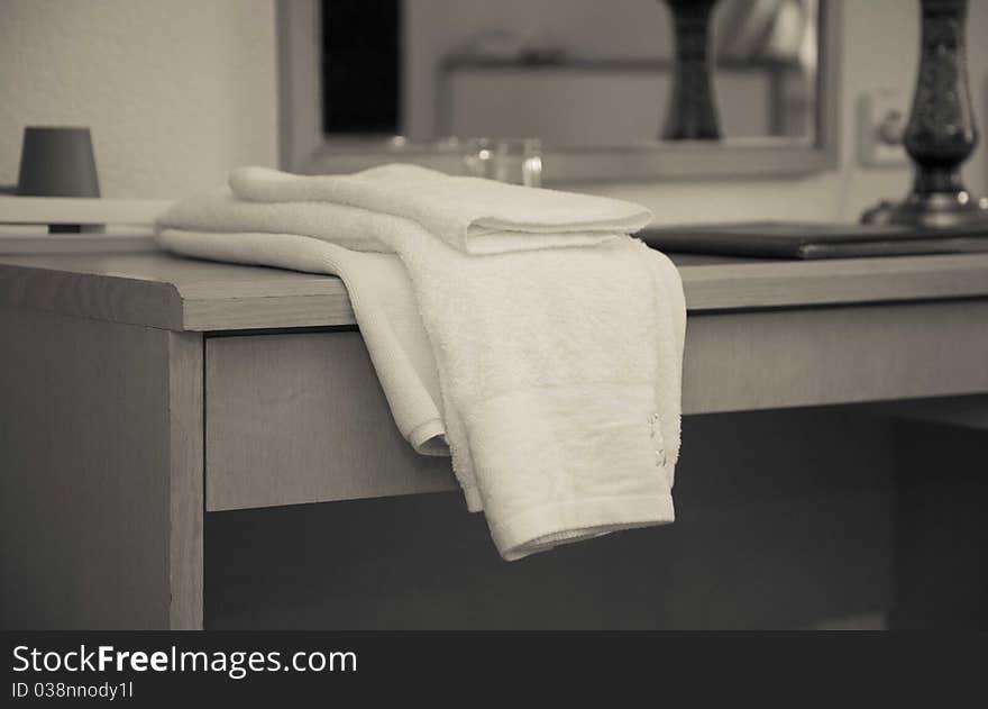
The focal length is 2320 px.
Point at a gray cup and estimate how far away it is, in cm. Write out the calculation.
Location: (57, 163)
Edges: (20, 153), (95, 173)
Apparent size = √((95 − 20)² + (173 − 153)²) = 78 px
Real size ≈ 7.4 cm
Distance from the camera = focal length × real size ÷ apparent size = 2320 × 7.4 ÷ 78 = 220.1 cm
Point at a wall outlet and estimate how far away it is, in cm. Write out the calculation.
Location: (883, 128)
Edges: (880, 166), (884, 88)
Apparent size = √((884 − 880)² + (166 − 88)²) = 78 px
Real size ≈ 9.5 cm
Distance from the camera = focal length × real size ÷ apparent size = 2320 × 9.5 ÷ 78 = 282.6 cm
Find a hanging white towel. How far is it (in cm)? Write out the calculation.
Location: (502, 351)
Edges: (232, 184), (673, 458)
Apparent size = √((673 − 232)² + (458 − 184)²) = 519 px
Real size ≈ 40.4 cm
Distance from the camera = focal length × real size ÷ apparent size = 2320 × 40.4 ÷ 519 = 180.6 cm
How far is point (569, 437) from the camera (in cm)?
179.8
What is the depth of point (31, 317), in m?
1.949
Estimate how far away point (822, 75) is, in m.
2.743
